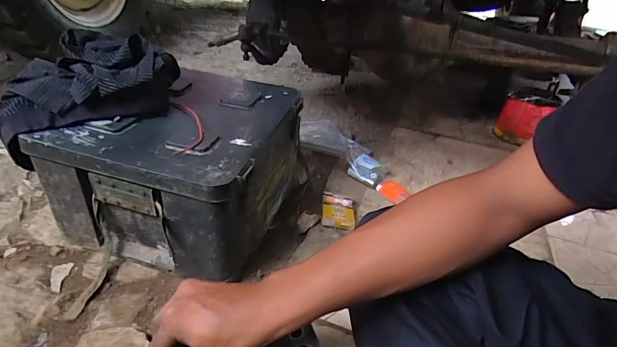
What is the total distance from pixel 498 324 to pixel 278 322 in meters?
0.215

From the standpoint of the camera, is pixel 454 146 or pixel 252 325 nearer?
pixel 252 325

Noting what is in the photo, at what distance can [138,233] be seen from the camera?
25.34 inches

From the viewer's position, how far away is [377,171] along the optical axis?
3.005 feet

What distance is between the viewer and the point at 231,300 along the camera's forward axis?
333mm

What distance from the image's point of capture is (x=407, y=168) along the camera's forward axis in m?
1.026

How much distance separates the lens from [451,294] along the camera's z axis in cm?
38.7

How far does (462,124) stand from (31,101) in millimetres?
1208

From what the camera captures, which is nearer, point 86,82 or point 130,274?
point 86,82

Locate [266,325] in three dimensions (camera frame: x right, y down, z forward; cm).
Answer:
(-3.8, 13.6, 32.6)

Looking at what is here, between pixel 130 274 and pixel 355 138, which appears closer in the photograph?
pixel 130 274

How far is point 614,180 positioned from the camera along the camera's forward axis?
0.280 meters

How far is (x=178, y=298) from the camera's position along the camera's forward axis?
33.8 centimetres

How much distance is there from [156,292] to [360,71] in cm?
138.1

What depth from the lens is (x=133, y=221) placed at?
624 mm

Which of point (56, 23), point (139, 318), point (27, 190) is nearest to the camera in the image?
point (139, 318)

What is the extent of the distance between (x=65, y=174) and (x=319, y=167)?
22.44 inches

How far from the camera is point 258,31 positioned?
37.70 inches

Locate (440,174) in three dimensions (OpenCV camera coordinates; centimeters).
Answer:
(36.0, 0.2, 100.5)

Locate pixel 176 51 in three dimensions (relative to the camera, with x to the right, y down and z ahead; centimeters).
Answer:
(-67.5, -62.0, 187.9)

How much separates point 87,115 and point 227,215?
0.284 metres

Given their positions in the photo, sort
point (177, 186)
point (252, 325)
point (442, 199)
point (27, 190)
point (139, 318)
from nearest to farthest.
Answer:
point (252, 325), point (442, 199), point (177, 186), point (139, 318), point (27, 190)

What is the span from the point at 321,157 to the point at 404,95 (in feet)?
2.127
